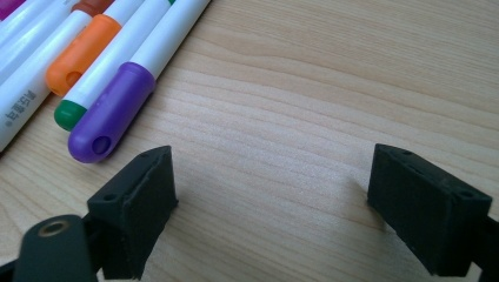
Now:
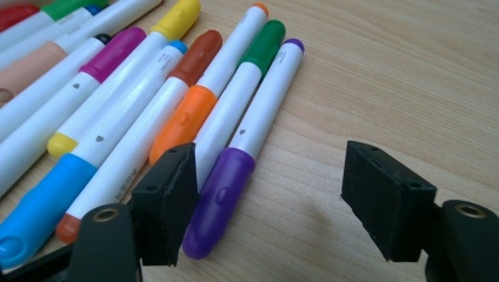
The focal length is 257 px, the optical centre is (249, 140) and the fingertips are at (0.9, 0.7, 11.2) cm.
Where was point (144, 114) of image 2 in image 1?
[43, 45]
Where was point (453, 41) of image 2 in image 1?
out of view
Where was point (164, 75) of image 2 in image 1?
[68, 9]
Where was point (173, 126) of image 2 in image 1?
[71, 50]
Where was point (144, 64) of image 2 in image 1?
[49, 1]
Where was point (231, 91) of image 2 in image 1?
[135, 18]
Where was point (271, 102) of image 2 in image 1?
[176, 27]
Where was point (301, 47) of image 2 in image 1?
out of view
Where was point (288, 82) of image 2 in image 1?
[198, 12]
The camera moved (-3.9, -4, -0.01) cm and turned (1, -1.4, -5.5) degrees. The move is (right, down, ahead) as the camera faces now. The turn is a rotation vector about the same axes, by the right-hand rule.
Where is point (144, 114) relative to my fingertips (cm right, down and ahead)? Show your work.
Match in image 1: (43, 45)
Lens distortion: small
Corrected for the turn = (43, 45) rotated by (-1, 1.4, 5.5) degrees = (64, 33)
Parallax in y = 33 - 114 = -81 px
Pixels from centre = 33 - 140 = -107 px
Depth = (focal length * move down - pixels from centre * move ahead) / parallax = (257 * (-4) - (-107) * (-0.01)) / (-81) = (-1028 - 1.07) / (-81) = -1029.07 / (-81) = 12.7 cm
Right of the camera = (x - centre x) * depth / focal length = (144 - 249) * 12.7 / 257 = -5.2 cm
Down from the camera = (y - centre y) * depth / focal length = (114 - 140) * 12.7 / 257 = -1.3 cm
From the fingertips = (right, down, depth) - fingertips = (-5.2, -1.3, 12.7) - (0.9, 0.7, 11.2) = (-6.1, -2.0, 1.5) cm
Between the fingers? no
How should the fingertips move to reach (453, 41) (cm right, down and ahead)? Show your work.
Match in image 1: out of view, so can't triangulate
Depth: about 18.1 cm
Right of the camera: about 14.6 cm
Down from the camera: about -7.1 cm
From the fingertips = (right, down, depth) - fingertips = (14.6, -7.1, 18.1) - (0.9, 0.7, 11.2) = (13.7, -7.8, 6.9) cm
Between the fingers? no
